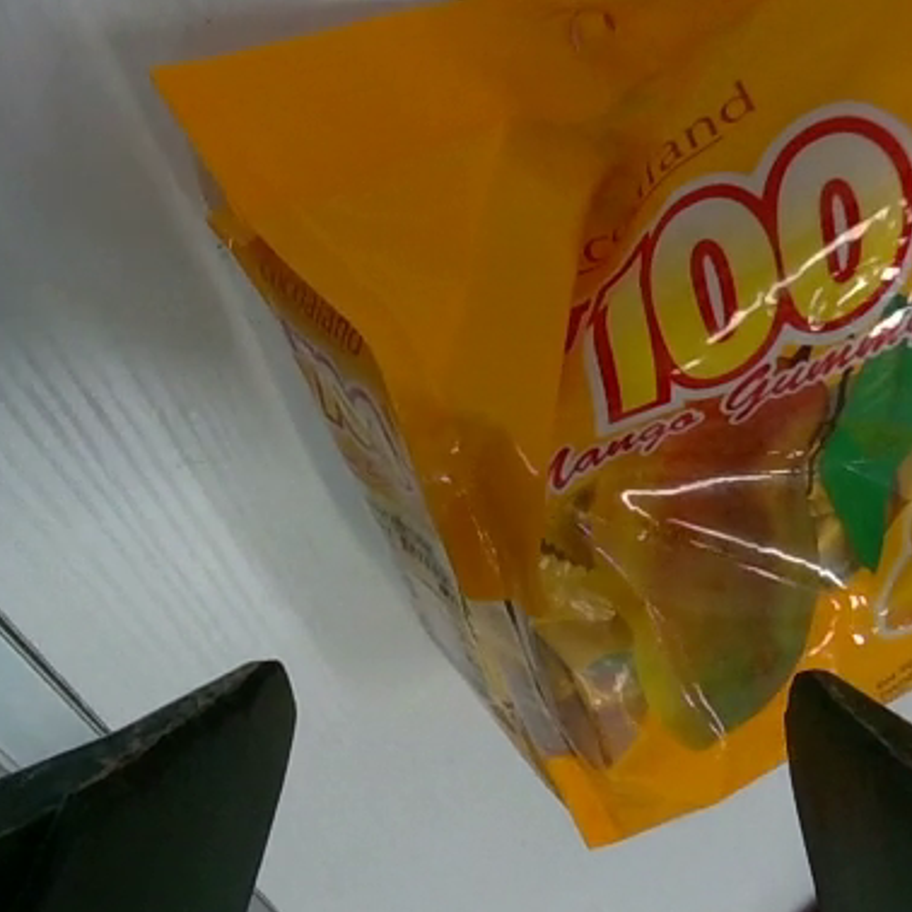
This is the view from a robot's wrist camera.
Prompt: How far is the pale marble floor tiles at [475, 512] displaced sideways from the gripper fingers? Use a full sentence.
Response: I can't spot any pale marble floor tiles.

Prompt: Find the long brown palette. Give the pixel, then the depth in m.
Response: No long brown palette in view, so I can't say.

